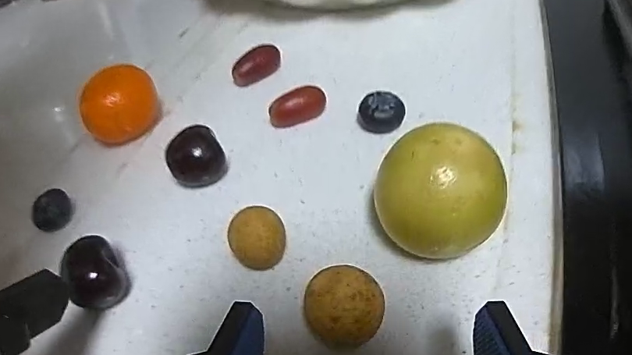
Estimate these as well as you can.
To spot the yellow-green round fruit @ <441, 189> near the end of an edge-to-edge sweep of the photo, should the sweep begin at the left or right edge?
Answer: Left
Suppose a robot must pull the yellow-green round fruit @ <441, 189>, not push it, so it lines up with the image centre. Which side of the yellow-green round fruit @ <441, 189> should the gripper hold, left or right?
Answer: Left
